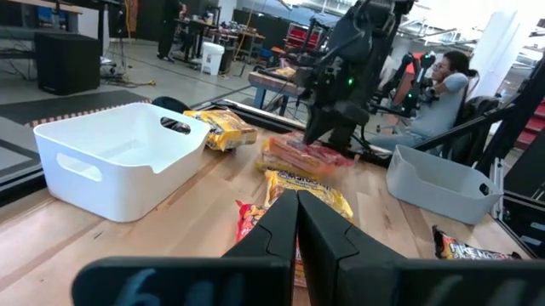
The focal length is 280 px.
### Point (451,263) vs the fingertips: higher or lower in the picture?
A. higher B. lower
B

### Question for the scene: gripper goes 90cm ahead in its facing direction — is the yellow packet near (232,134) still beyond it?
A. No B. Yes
A

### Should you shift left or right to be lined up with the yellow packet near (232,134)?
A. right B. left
B

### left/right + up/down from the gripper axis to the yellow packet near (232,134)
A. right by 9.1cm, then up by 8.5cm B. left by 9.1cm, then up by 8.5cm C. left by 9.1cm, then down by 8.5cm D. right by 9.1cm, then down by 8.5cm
C

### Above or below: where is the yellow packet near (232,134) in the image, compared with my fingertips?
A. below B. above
B

